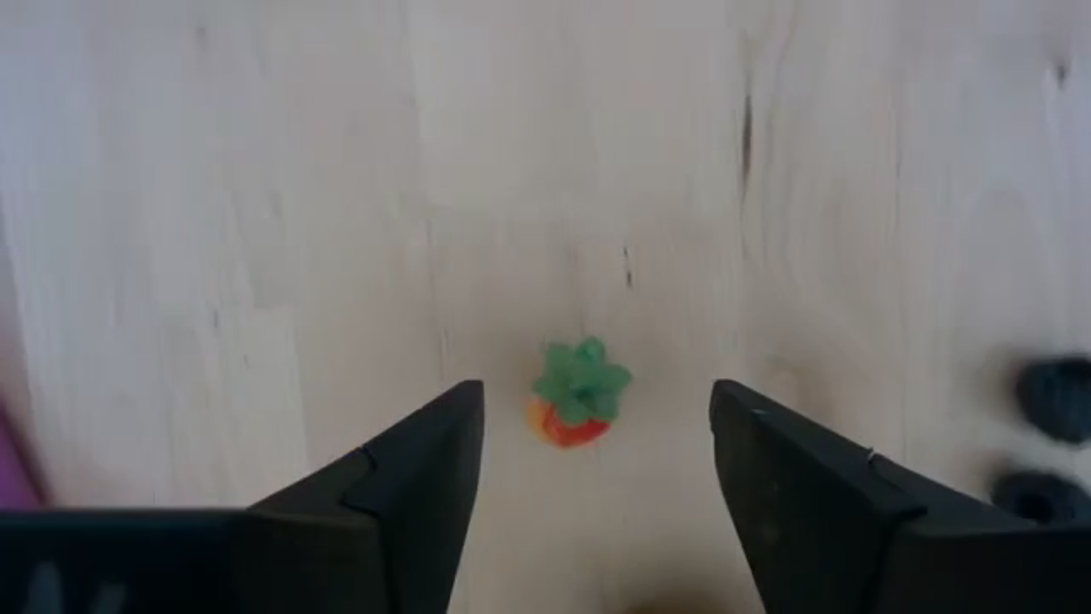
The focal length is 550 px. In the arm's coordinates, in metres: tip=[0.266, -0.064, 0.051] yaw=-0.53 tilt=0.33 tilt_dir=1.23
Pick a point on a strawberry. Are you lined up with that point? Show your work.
Strawberry: pixel (580, 393)
Spot straight below the gripper: (598, 378)
Error right in the image ≈ -0.006 m
Error up in the image ≈ -0.004 m
Image right, in the arm's axes = (cos(yaw), sin(yaw)) = (cos(-0.53), sin(-0.53)) = (0.863, -0.506)
Image up, in the arm's axes = (-sin(yaw), cos(yaw)) = (0.506, 0.863)
Move = error right × image right + error up × image up = -0.006 × (0.863, -0.506) + (-0.004) × (0.506, 0.863) = (-0.007, 0.000) m
New position = tip + move = (0.266, -0.064) + (-0.007, 0.000) = (0.259, -0.064) m
Distance to move = √((-0.007)² + 0.000²) = 0.007 m
Lined up (within 0.02 m)? 0.007 < 0.02, so yes
